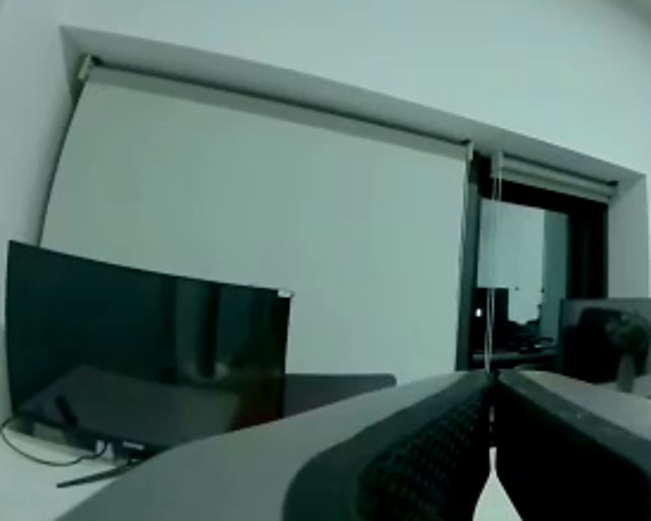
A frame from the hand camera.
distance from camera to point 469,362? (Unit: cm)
131.7 cm
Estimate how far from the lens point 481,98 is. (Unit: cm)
107.8 cm
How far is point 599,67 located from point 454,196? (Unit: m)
1.004 m
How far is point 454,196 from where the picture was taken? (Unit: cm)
121.9 cm
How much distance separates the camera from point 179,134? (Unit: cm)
112.9 cm
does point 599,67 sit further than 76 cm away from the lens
Yes
